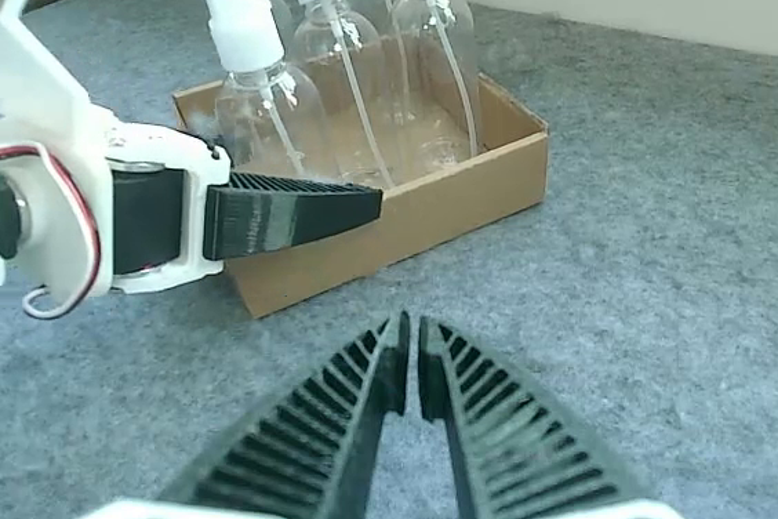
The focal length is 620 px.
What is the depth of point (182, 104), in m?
0.343
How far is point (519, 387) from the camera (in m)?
0.105
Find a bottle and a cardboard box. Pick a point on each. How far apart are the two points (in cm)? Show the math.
Bottle: pixel (338, 49), depth ≈ 27.2 cm
Cardboard box: pixel (433, 209), depth ≈ 27.8 cm
Difference across the image ≈ 8.1 cm
Depth difference = 27.8 - 27.2 = 0.6 cm
Distance = √(difference across the image² + depth difference²) = √(8.1² + 0.6²) = 8.1 cm
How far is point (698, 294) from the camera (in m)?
0.261
